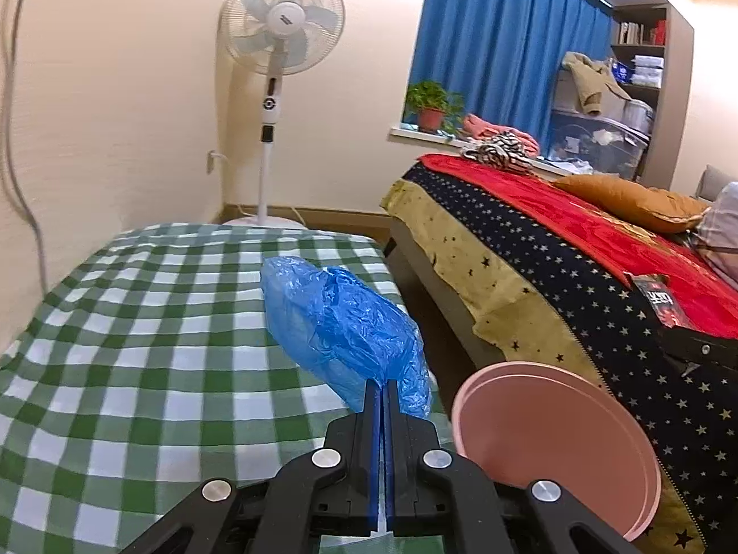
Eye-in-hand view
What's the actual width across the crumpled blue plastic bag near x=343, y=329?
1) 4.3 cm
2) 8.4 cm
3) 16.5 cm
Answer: 1)
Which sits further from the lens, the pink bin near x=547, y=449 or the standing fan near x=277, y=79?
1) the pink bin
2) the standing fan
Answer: 2)
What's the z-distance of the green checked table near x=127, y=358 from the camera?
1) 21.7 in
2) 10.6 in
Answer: 2)
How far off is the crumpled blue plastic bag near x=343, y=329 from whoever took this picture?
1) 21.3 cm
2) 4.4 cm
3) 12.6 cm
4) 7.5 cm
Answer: 3)
